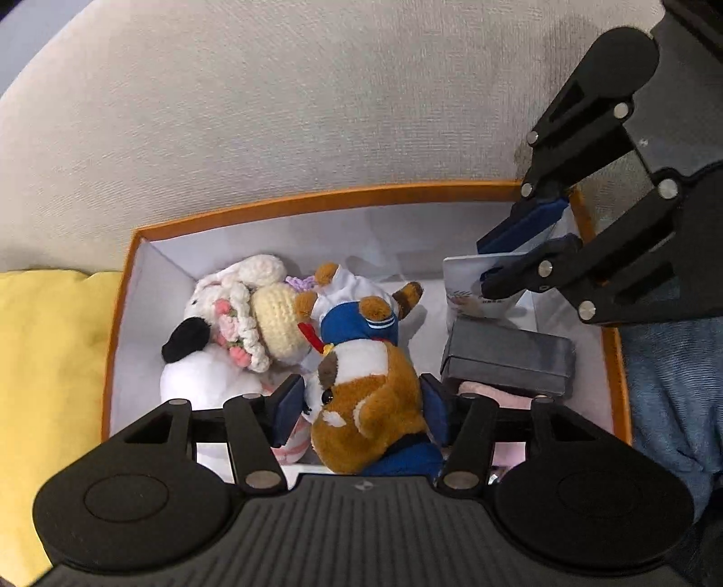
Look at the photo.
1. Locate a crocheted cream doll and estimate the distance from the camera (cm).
(270, 325), 18.0 centimetres
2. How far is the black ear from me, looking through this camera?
17.5 centimetres
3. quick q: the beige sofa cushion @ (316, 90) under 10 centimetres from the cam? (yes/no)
no
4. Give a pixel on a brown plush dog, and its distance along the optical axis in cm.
(366, 398), 12.5 centimetres
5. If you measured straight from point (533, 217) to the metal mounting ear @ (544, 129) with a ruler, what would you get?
not in this picture
